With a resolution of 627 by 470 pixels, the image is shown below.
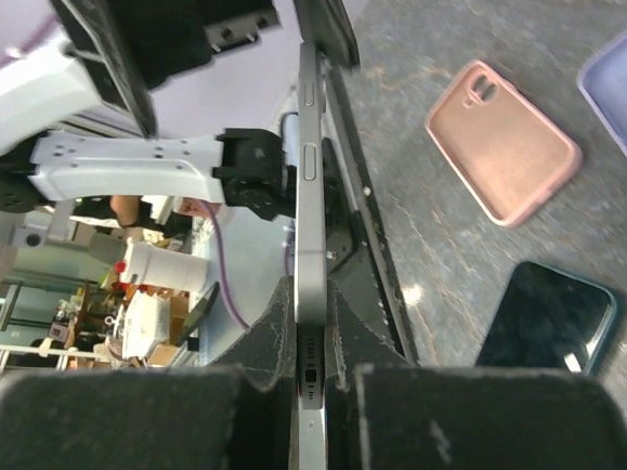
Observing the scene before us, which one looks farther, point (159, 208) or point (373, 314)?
point (159, 208)

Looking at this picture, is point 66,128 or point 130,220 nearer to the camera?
point 66,128

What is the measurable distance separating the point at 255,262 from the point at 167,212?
863 mm

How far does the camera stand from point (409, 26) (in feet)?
1.61

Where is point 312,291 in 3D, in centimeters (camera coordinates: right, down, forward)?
(0.0, 1.3, 10.0)

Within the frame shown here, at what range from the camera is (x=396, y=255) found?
41.5 centimetres

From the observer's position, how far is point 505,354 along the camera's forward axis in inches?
11.11

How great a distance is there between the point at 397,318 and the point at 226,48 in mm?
274

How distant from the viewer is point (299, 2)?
0.612 feet

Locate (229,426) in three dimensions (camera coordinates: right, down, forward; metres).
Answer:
(-0.007, 0.015, 0.034)

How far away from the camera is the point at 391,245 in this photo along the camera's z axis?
42.5cm

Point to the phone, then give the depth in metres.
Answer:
(311, 175), 0.124 metres

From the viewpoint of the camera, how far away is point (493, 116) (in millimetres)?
347

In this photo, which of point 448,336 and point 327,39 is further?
point 448,336

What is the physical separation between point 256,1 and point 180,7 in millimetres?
43

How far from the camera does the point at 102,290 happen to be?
179.56 inches

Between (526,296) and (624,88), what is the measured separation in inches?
5.77

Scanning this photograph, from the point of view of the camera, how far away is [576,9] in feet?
1.01
